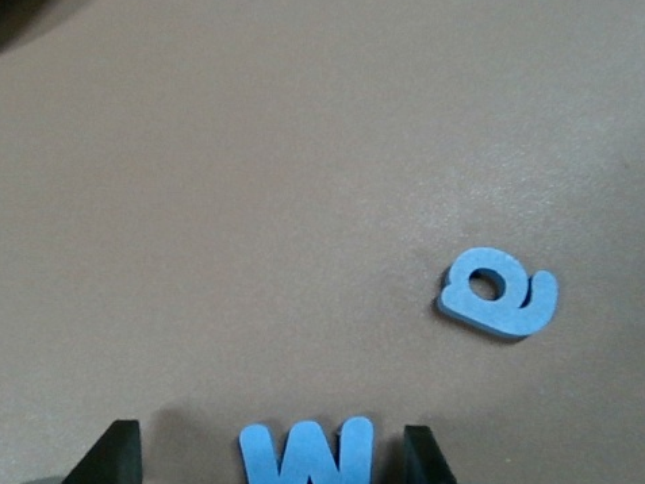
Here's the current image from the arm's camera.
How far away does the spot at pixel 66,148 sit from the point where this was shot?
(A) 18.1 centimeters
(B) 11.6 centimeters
(A) 18.1 centimeters
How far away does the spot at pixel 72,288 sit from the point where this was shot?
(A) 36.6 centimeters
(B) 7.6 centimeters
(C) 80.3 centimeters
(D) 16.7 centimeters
(D) 16.7 centimeters
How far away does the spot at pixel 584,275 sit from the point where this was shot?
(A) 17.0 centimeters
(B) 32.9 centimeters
(A) 17.0 centimeters
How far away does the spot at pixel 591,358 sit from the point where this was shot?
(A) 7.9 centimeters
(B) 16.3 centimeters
(B) 16.3 centimeters
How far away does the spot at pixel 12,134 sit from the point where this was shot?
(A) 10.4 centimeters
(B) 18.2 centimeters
(B) 18.2 centimeters
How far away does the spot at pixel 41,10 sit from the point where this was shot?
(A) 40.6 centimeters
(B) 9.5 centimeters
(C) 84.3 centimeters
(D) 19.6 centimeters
(D) 19.6 centimeters
